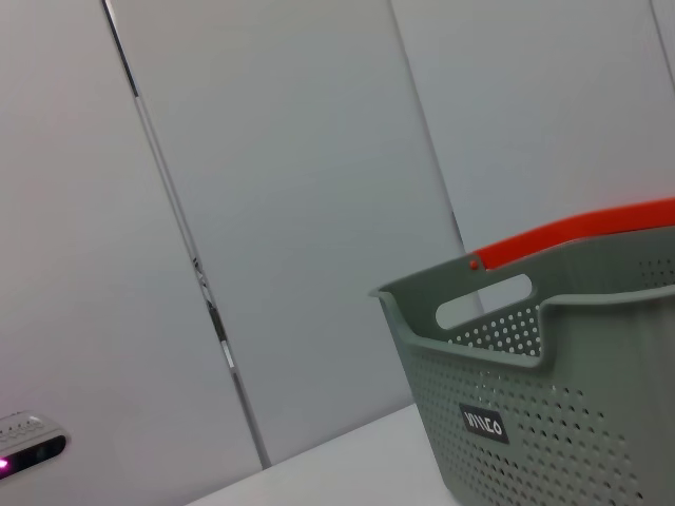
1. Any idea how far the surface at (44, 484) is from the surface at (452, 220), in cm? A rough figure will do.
62 centimetres.
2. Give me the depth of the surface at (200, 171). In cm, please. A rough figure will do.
81 centimetres.
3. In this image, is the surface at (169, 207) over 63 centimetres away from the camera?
Yes.
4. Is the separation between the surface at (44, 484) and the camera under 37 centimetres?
No.
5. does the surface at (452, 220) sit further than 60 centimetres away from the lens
Yes.
